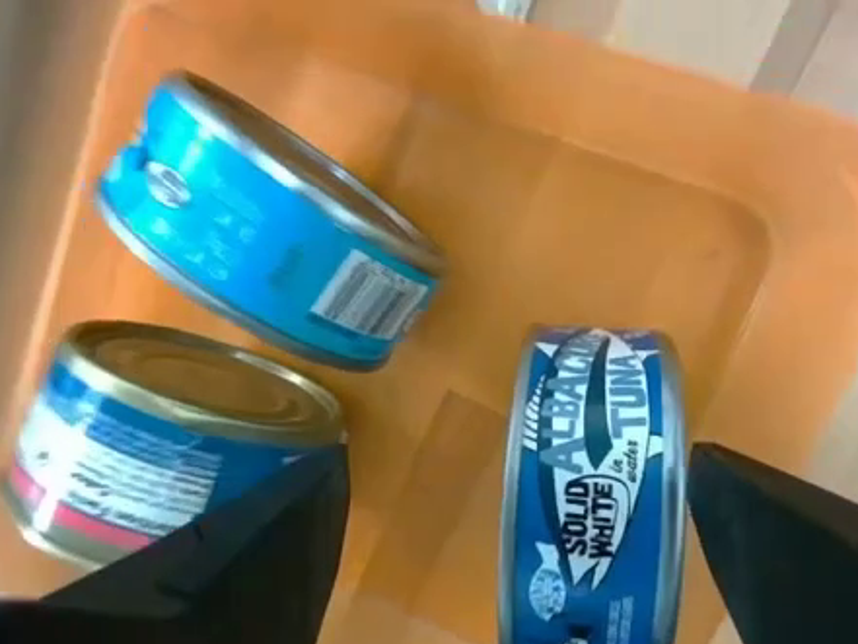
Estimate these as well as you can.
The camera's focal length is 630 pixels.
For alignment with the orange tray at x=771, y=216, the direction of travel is right.
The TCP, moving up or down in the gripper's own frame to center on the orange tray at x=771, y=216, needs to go 3.1 centimeters up.
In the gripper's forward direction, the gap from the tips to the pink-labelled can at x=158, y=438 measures 3.2 centimeters.
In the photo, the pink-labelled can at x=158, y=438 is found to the left of the gripper.
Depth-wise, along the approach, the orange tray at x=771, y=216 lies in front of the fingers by 8.7 centimeters.
